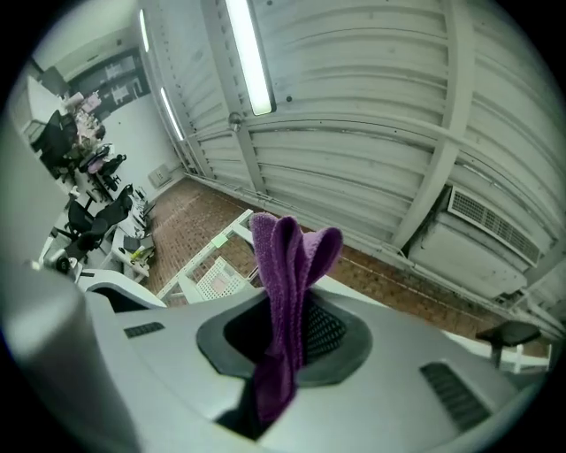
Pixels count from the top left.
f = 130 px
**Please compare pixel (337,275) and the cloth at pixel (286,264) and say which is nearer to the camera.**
The cloth at pixel (286,264)

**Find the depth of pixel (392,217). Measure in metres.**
Around 1.123 m

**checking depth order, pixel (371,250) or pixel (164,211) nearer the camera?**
Pixel (371,250)

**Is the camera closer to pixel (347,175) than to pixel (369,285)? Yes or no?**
No

